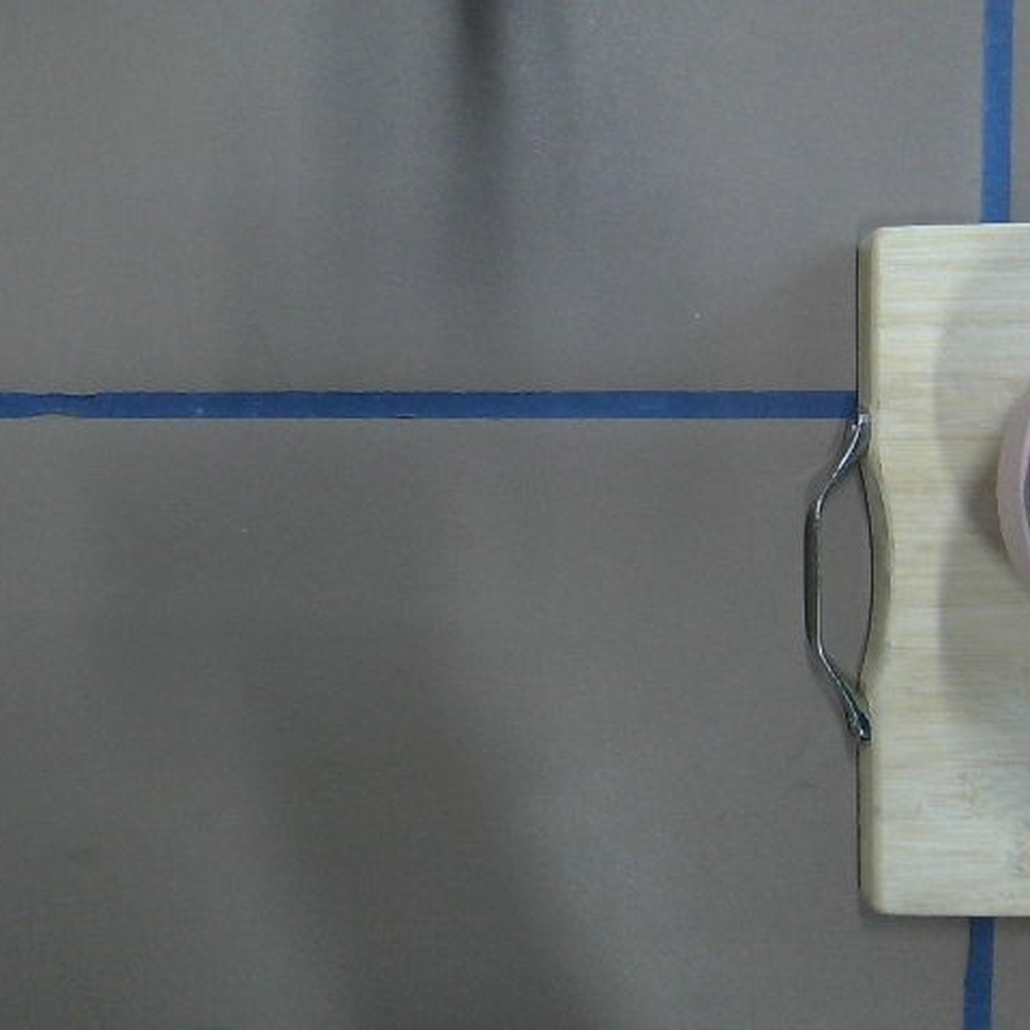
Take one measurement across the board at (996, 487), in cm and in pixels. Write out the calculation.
True span: about 23.7 cm
Endpoints: (996, 226), (996, 915)
Span in the image = 915 - 226 = 689 px
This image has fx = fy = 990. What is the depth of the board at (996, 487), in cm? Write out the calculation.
Depth = focal length * true span / span in the image = 990 * 23.7 / 689 = 34.1 cm
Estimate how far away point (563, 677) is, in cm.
36.6
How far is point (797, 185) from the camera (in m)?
0.358
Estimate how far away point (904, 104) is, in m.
0.355
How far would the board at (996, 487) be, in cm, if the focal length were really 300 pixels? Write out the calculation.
Depth = focal length * true span / span in the image = 300 * 23.7 / 689 = 10.3 cm
